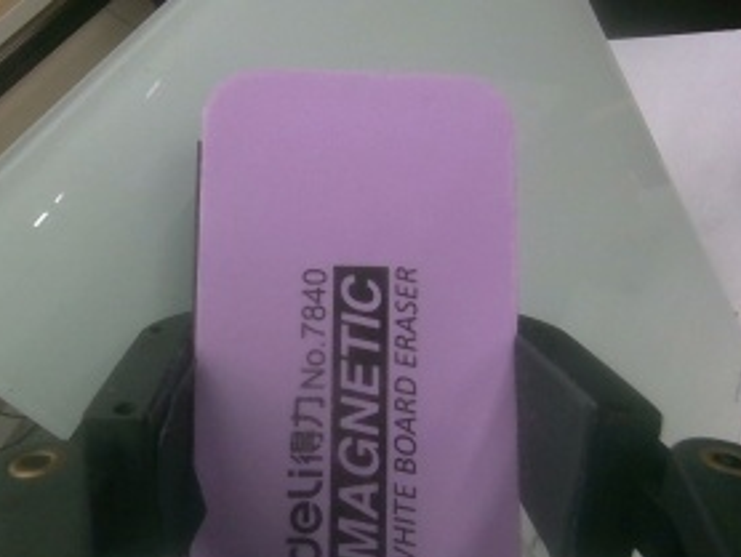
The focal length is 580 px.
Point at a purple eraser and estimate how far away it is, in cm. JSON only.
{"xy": [355, 545], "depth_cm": 8.5}
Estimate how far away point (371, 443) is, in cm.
8.6
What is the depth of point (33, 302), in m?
0.10
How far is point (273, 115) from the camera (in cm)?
8.9
